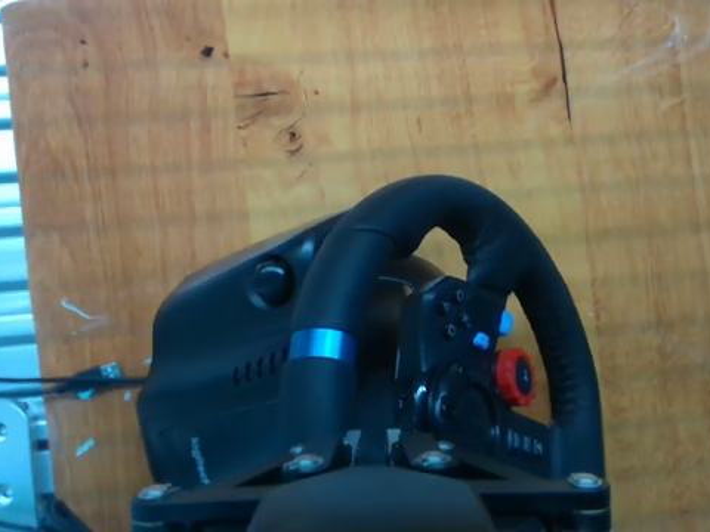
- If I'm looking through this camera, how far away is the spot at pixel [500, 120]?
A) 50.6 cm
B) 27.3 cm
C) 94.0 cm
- A
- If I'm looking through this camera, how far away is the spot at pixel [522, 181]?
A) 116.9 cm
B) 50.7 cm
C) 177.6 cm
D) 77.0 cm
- B
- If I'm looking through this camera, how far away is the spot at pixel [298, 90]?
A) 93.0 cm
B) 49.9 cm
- B
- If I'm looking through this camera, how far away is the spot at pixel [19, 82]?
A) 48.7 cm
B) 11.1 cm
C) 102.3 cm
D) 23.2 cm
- A
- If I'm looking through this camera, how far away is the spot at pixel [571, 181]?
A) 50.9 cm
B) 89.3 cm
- A
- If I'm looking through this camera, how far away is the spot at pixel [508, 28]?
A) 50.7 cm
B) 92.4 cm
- A
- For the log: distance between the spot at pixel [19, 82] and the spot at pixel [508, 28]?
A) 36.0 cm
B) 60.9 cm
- A
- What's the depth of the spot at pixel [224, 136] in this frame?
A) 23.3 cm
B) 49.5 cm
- B
